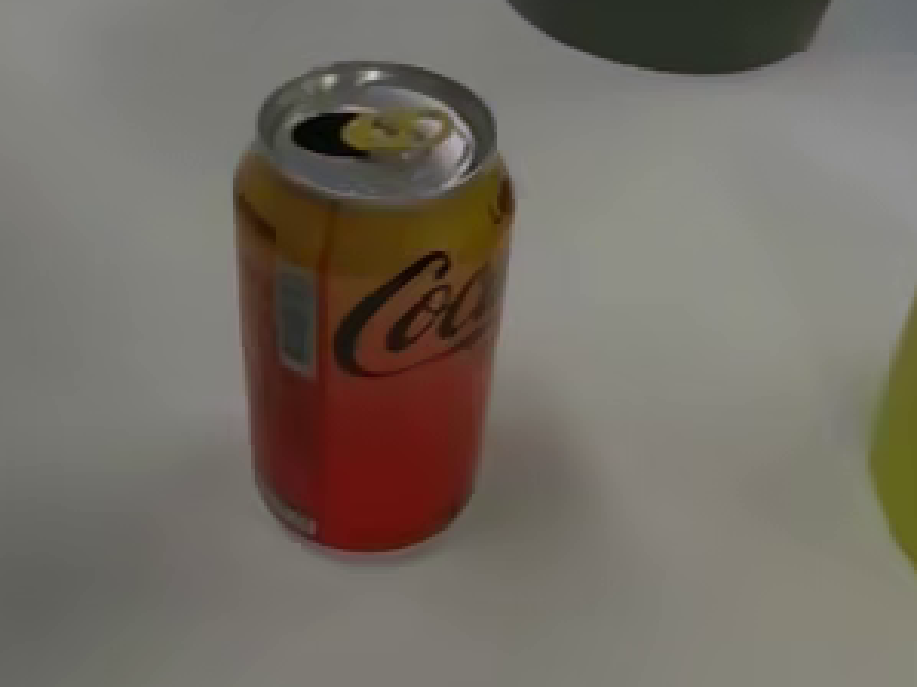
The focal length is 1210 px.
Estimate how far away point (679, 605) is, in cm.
33.9
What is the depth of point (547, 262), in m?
0.44
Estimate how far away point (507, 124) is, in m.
0.50
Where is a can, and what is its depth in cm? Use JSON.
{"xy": [372, 243], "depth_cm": 25.7}
